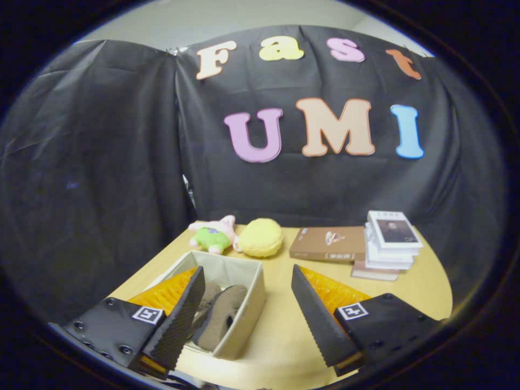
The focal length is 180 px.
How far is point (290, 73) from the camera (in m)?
0.622
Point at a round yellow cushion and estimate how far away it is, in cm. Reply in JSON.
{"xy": [259, 244], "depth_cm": 57.1}
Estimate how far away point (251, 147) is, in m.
0.879
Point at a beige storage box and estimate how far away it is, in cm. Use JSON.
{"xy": [227, 271], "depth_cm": 40.5}
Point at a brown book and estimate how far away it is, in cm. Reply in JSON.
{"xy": [326, 244], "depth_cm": 55.0}
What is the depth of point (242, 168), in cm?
94.7
